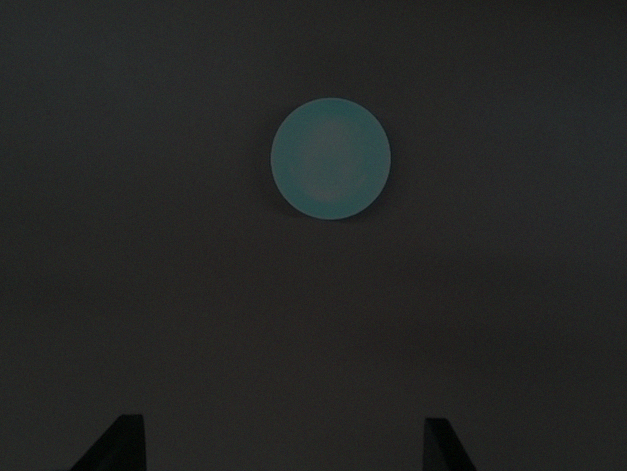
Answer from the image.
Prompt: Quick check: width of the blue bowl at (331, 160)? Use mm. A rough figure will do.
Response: roughly 124 millimeters

